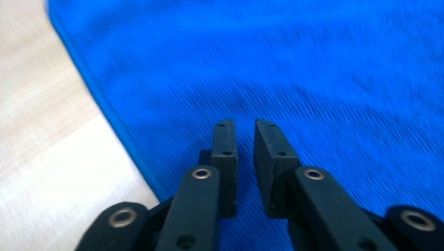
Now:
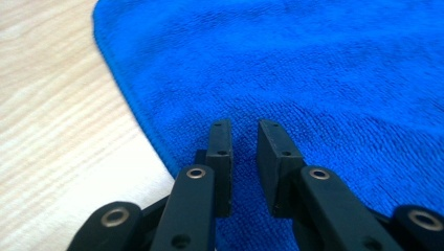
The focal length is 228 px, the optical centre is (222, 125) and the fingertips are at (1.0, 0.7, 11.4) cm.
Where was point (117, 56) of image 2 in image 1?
[72, 33]
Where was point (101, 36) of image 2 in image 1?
[53, 12]
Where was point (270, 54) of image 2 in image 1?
[220, 34]
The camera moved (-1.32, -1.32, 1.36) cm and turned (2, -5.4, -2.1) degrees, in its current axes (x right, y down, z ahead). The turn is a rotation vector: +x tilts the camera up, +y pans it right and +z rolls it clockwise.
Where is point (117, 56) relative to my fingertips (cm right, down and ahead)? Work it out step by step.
Same point in image 1: (72, 33)
Lens distortion: small, but the point shifts too little to triangulate reliably
Depth by eye ≈ 14.5 cm
Right of the camera = (x − centre x) × depth ÷ focal length = (117 − 222) × 14.5 ÷ 228 = -6.7 cm
Down from the camera = (y − centre y) × depth ÷ focal length = (56 − 125) × 14.5 ÷ 228 = -4.4 cm
From the fingertips = (right, down, depth) − fingertips = (-6.7, -4.4, 14.5) − (1.0, 0.7, 11.4) = (-7.7, -5.1, 3.1) cm
Between the fingers? no
